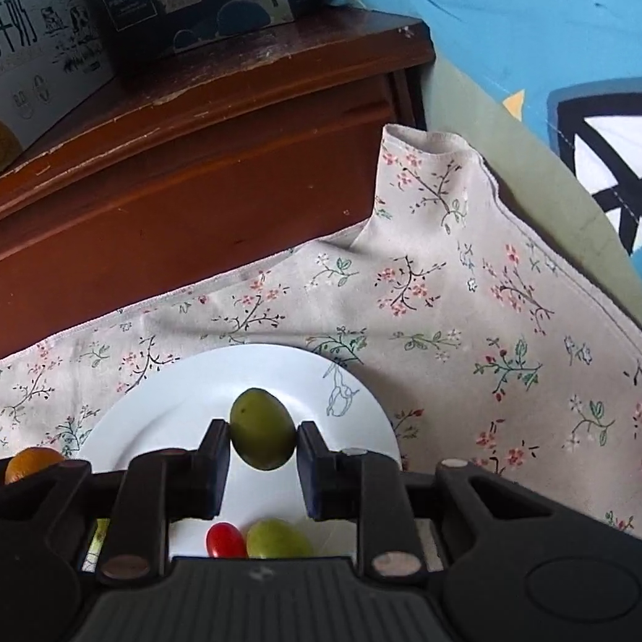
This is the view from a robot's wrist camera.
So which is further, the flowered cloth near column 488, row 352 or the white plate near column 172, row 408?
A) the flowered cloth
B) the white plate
B
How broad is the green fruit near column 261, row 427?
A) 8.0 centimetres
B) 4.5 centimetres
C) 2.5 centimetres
C
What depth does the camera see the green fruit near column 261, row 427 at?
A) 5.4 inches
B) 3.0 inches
A
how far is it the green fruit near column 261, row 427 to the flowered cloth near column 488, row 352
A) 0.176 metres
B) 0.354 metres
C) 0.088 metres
A
